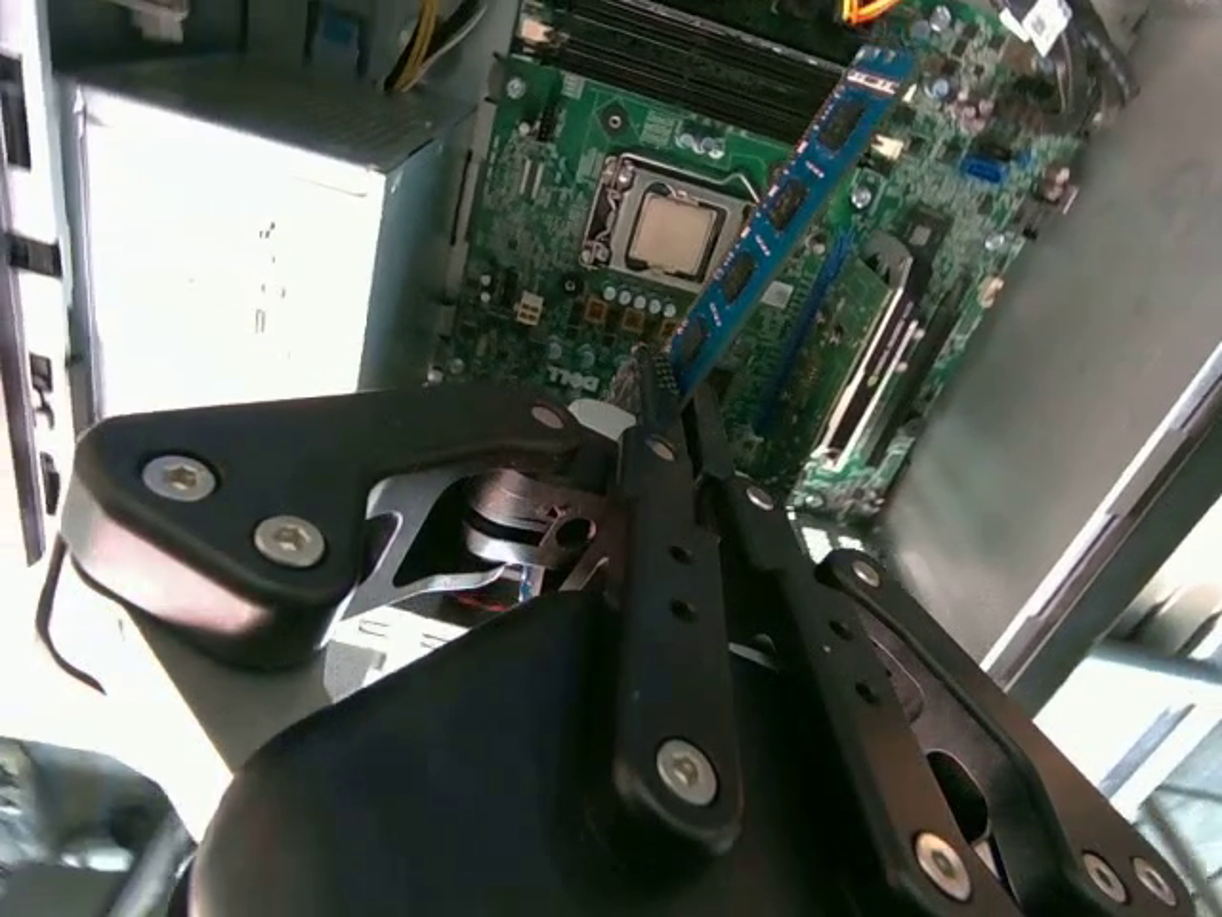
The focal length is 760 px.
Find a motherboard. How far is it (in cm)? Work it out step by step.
Pixel: (642, 123)
Edge pixels: (484, 115), (1002, 294)
Size in pixels = sqrt((1002 - 484)^2 + (294 - 115)^2) = 548 px
True size: about 24.9 cm
Distance from the camera = focal length * true size / size in pixels = 760 * 24.9 / 548 = 34.5 cm
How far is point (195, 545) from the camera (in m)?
0.069
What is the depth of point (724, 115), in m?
0.315
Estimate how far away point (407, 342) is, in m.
0.302
